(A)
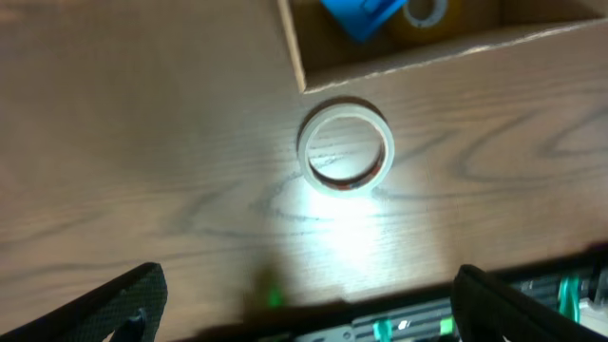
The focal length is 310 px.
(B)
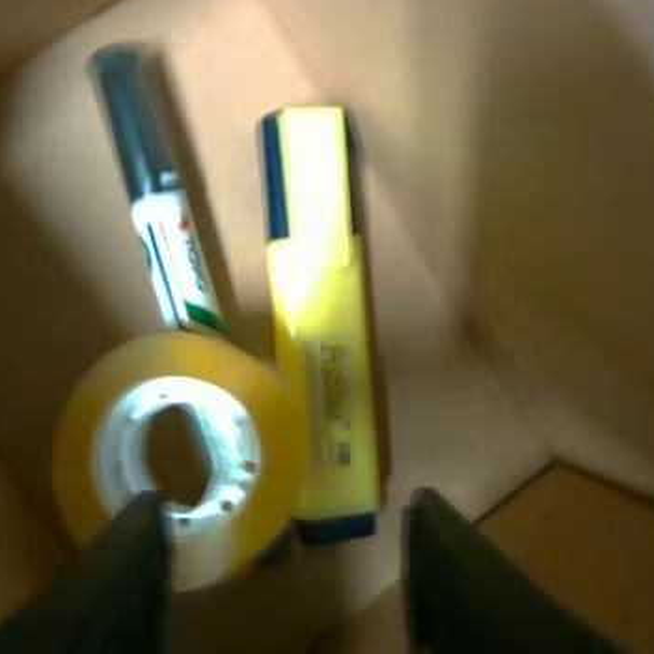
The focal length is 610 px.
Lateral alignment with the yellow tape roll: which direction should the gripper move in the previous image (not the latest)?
Right
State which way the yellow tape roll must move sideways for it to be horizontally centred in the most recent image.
Right
